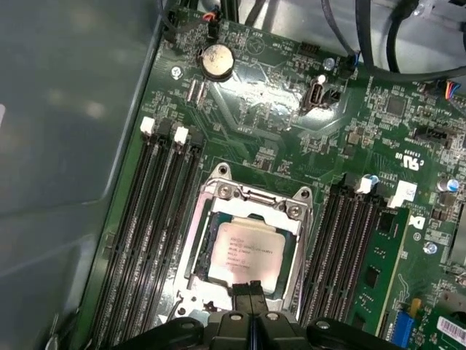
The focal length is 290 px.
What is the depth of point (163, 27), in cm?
18.2
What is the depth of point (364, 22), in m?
0.15
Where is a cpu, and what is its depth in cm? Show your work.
Pixel: (244, 251)
Endpoints: (212, 248), (281, 265)
Apparent span = sqrt((281 - 212)^2 + (265 - 248)^2) = 71 px
Physical span: about 4.4 cm
Depth = focal length * physical span / apparent span = 290 * 4.4 / 71 = 18.0 cm
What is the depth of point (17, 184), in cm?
9.7
